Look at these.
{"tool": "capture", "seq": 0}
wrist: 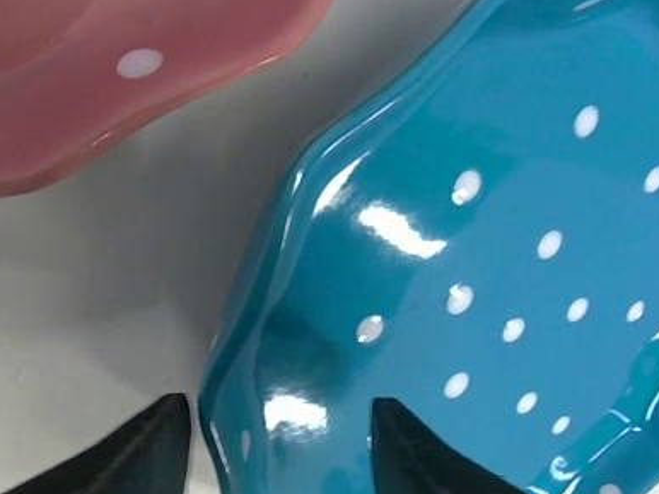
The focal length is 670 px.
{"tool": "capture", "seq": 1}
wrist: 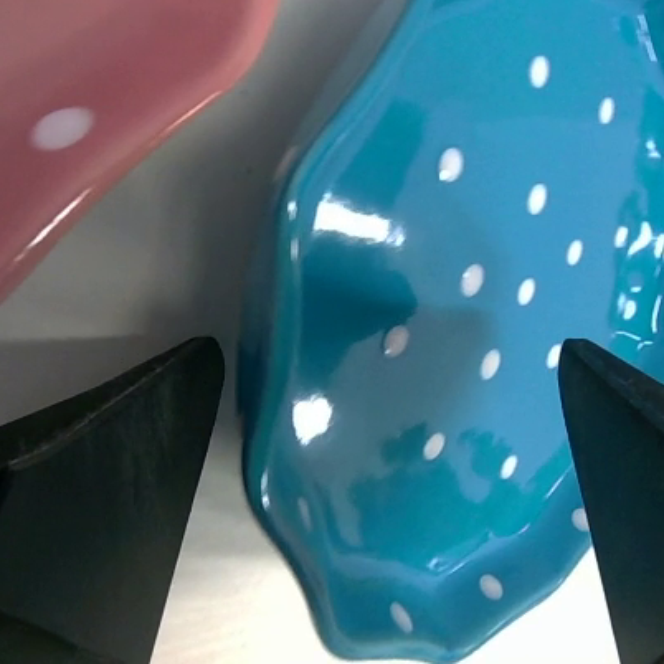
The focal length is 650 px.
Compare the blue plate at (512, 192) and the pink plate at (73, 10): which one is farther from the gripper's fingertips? pink plate
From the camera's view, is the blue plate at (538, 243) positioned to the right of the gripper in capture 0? Yes
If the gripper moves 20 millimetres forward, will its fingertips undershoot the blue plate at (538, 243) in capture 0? Yes
